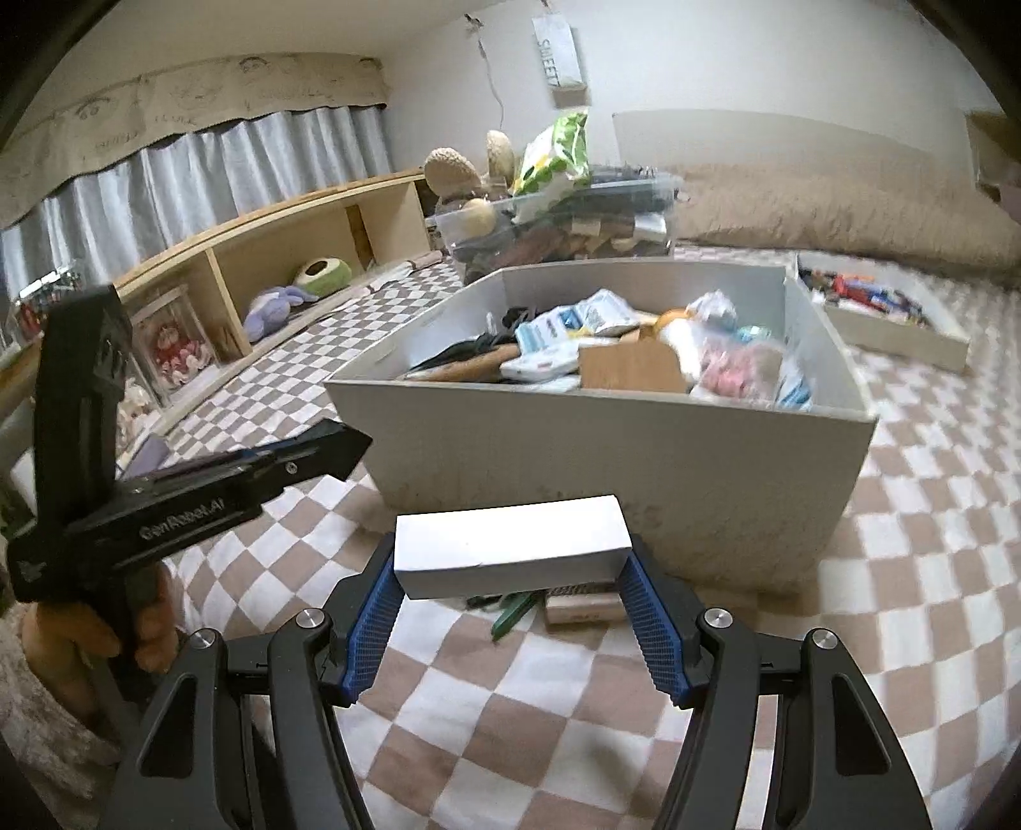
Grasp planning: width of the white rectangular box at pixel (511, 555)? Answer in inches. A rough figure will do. 1
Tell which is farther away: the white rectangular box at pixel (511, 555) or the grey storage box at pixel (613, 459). grey storage box
